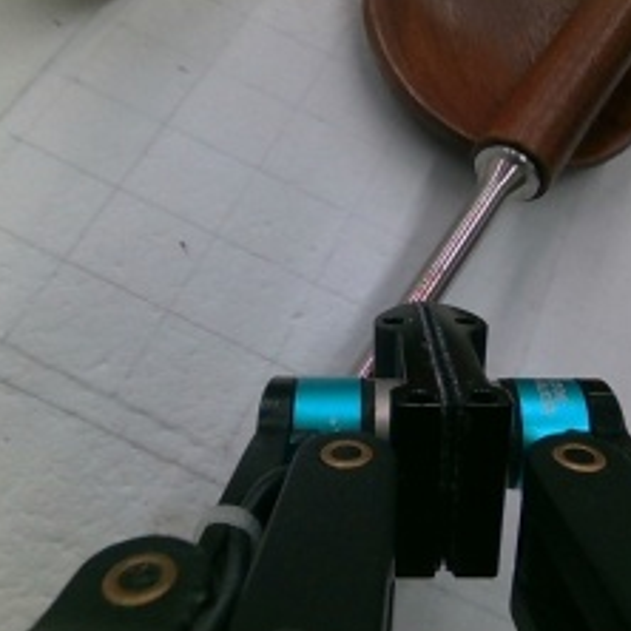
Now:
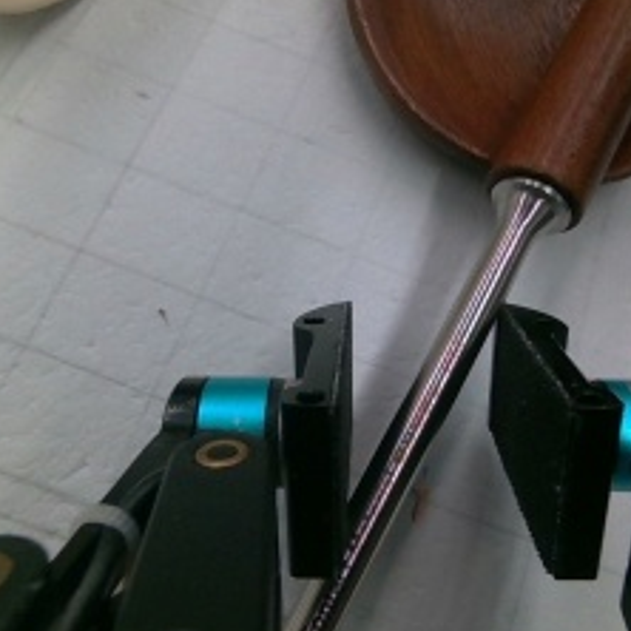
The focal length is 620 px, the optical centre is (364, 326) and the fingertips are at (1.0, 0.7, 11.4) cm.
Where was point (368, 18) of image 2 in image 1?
[379, 20]
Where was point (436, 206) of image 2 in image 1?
[428, 182]
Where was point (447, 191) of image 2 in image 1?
[439, 171]
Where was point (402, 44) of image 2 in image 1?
[407, 44]
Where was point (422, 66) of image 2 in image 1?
[422, 62]
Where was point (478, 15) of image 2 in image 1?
[475, 29]
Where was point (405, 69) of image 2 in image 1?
[407, 64]
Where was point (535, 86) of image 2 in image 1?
[518, 85]
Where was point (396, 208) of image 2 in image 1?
[392, 180]
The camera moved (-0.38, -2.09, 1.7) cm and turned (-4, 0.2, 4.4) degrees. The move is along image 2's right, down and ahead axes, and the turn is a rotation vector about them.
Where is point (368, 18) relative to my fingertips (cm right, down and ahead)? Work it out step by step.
Match in image 1: (379, 20)
Lens distortion: small
Corrected for the turn = (379, 20) rotated by (4, -0.2, -4.4) degrees = (351, -36)
Parallax in y = -36 - 18 = -54 px
Pixels from centre = -36 - 326 = -362 px
Depth = (focal length × move down - pixels from centre × move ahead) / parallax = (620 × (-2.09) - (-362) × 1.7) / (-54) = (-1295.8 - (-615.4)) / (-54) = -680.4 / (-54) = 12.6 cm
Right of the camera = (x - centre x) × depth / focal length = (368 - 364) × 12.6 / 620 = 0.1 cm
Down from the camera = (y - centre y) × depth / focal length = (18 - 326) × 12.6 / 620 = -6.3 cm
From the fingertips = (right, down, depth) - fingertips = (0.1, -6.3, 12.6) - (1.0, 0.7, 11.4) = (-0.9, -7.0, 1.2) cm
If I closed now, would that point be between the fingertips? no
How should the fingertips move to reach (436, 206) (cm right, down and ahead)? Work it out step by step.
Match in image 1: (428, 182)
Lens distortion: small
Corrected for the turn = (428, 182) rotated by (4, -0.2, -4.4) degrees = (414, 131)
Parallax in y = 131 - 206 = -75 px
Pixels from centre = 131 - 326 = -195 px
Depth = (focal length × move down - pixels from centre × move ahead) / parallax = (620 × (-2.09) - (-195) × 1.7) / (-75) = (-1295.8 - (-331.5)) / (-75) = -964.3 / (-75) = 12.9 cm
Right of the camera = (x - centre x) × depth / focal length = (436 - 364) × 12.9 / 620 = 1.5 cm
Down from the camera = (y - centre y) × depth / focal length = (206 - 326) × 12.9 / 620 = -2.5 cm
From the fingertips = (right, down, depth) - fingertips = (1.5, -2.5, 12.9) - (1.0, 0.7, 11.4) = (0.5, -3.2, 1.5) cm
If I closed now, would that point be between the fingertips? no
